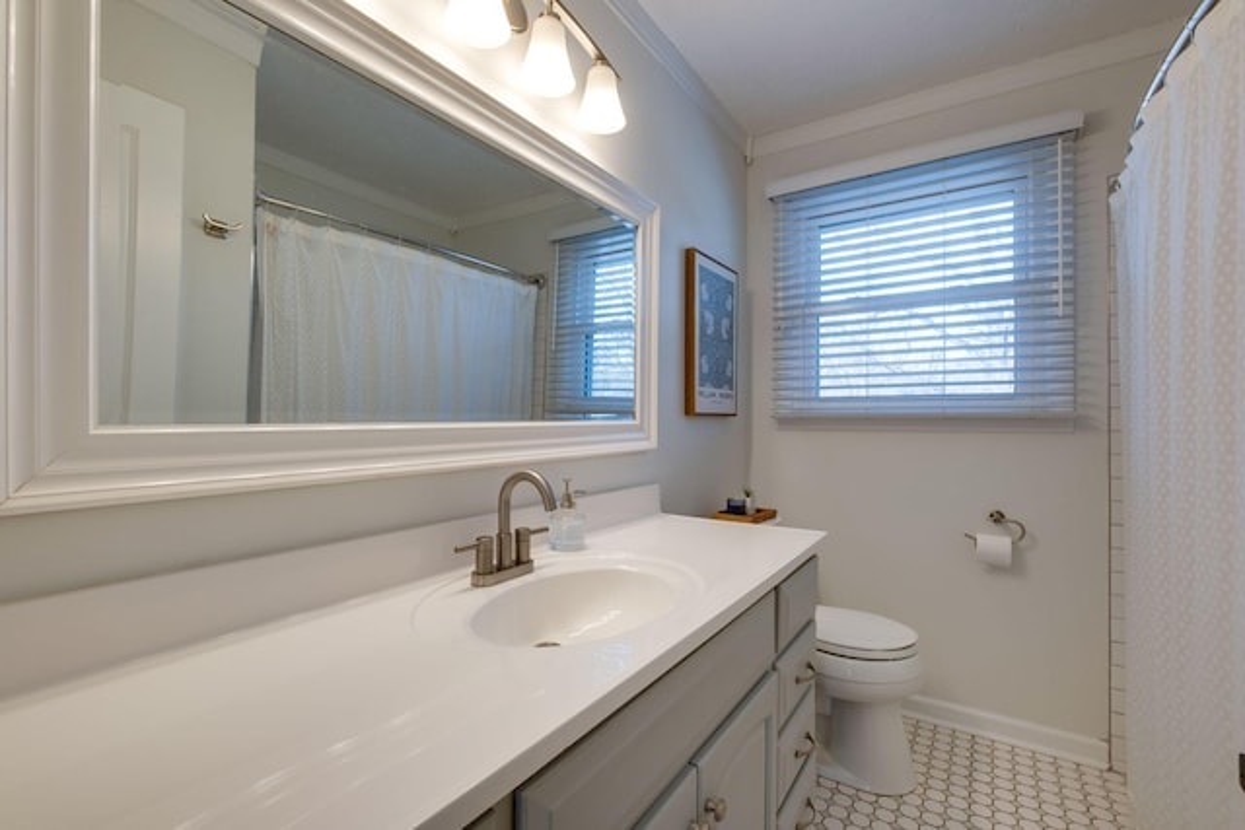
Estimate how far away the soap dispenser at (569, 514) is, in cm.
116.5
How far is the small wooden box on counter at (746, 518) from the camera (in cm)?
187.8
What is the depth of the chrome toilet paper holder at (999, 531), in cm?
181.2
